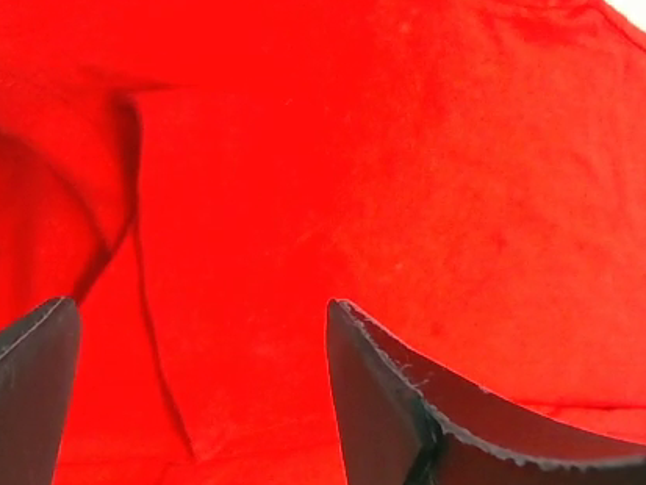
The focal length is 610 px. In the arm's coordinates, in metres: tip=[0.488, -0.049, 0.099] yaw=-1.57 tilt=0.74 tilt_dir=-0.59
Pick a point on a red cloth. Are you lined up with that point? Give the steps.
Red cloth: at (302, 68)
Spot straight below the gripper: (105, 228)
Offset right in the image ≈ 0.081 m
Offset up in the image ≈ 0.055 m
Image right, in the arm's axes = (cos(yaw), sin(yaw)) = (cos(-1.57), sin(-1.57)) = (0.001, -1.000)
Image up, in the arm's axes = (-sin(yaw), cos(yaw)) = (1.000, 0.001)
Move = offset right · image right + offset up · image up = 0.081 · (0.001, -1.000) + 0.055 · (1.000, 0.001) = (0.055, -0.081) m
New position = tip + move = (0.488, -0.049) + (0.055, -0.081) = (0.543, -0.130) m
Distance to move = √(0.055² + (-0.081)²) = 0.098 m
Lined up (within 0.02 m)? 0.098 ≥ 0.02, so no
